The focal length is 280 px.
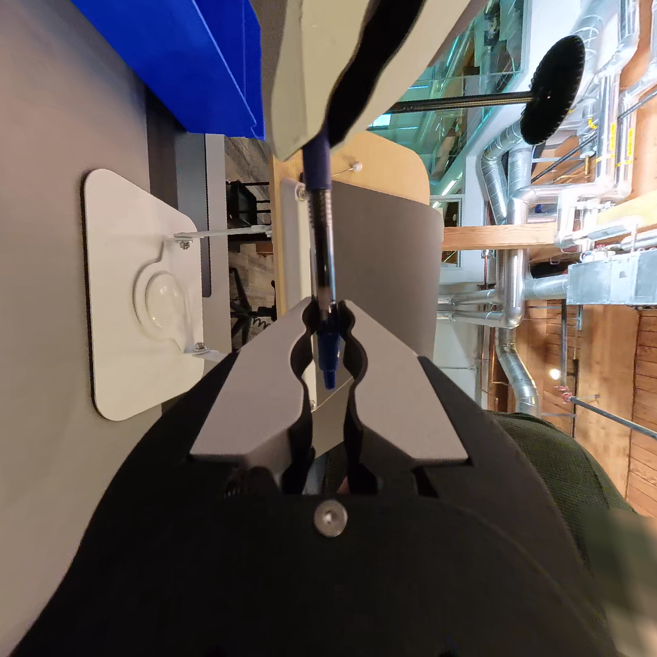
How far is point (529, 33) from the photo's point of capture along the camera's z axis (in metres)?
2.324

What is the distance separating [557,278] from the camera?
2.358m

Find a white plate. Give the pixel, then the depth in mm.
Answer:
(117,284), 255 mm

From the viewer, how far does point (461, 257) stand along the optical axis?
376.3 centimetres

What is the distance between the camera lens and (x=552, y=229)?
2.402 meters

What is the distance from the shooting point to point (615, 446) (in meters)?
2.530

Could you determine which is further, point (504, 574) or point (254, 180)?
point (254, 180)

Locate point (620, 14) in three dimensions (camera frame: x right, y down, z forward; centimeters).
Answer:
(208.5, -224.3, 196.7)

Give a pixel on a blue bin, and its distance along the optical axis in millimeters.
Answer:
(199, 60), 255 millimeters

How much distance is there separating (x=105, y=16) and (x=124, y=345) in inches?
10.74

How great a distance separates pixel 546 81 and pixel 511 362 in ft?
8.594

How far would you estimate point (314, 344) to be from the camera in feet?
0.863

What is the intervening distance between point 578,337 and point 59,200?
165.39 inches

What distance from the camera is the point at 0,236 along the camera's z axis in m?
0.174

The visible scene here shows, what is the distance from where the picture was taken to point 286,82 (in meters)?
0.086

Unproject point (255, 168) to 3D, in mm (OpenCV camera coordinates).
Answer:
(-700, -1537, 2654)

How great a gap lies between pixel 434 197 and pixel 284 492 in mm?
4242

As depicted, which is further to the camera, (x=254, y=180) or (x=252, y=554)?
(x=254, y=180)

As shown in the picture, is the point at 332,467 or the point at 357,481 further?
the point at 332,467
